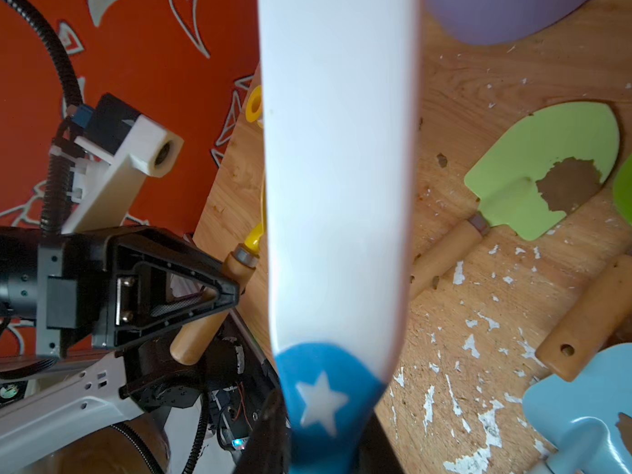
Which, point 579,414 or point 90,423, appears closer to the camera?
point 579,414

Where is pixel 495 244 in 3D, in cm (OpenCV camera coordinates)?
(14.9, 0.6, 25.2)

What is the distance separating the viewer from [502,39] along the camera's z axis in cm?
26.6

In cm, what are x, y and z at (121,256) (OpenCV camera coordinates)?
(-12.5, 1.1, 19.8)

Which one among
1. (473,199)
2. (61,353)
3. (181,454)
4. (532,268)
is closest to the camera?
(61,353)

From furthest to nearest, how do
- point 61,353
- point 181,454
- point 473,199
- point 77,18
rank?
point 181,454
point 77,18
point 473,199
point 61,353

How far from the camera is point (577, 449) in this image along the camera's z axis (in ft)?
0.641

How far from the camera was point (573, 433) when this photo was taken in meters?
0.201

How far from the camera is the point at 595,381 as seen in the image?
0.192m

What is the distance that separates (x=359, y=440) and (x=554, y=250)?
0.230 meters

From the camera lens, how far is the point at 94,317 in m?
0.194

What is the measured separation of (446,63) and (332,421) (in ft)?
1.096

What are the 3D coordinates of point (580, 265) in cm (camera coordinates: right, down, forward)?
(18.6, 1.8, 21.3)

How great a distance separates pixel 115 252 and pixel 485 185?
28.3 cm

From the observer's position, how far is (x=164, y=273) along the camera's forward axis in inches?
8.60

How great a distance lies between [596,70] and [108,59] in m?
0.605

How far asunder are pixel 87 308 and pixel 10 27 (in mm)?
449

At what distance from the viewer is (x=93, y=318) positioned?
194 mm

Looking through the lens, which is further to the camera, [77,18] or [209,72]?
[209,72]

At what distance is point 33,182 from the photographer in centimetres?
48.1

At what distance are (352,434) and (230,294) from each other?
15.9 cm

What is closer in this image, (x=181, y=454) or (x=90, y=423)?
(x=90, y=423)

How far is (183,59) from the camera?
53.2 centimetres
